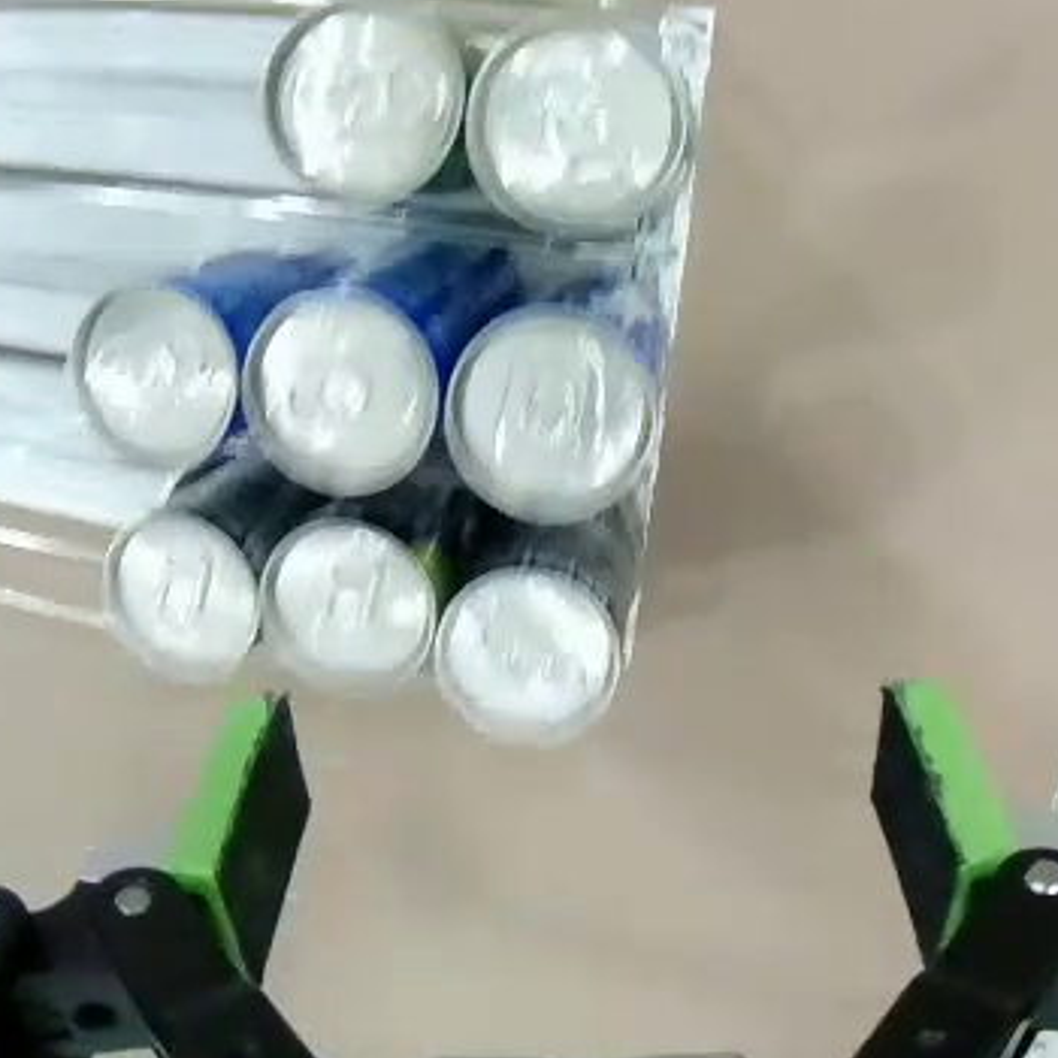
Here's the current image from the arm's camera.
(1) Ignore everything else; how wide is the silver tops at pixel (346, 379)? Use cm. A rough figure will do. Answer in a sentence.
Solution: A grasp on the silver tops at pixel (346, 379) requires a jaw opening of about 5 centimetres.
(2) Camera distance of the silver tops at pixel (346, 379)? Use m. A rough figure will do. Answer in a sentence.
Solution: The range from the camera to the silver tops at pixel (346, 379) is 0.27 metres.
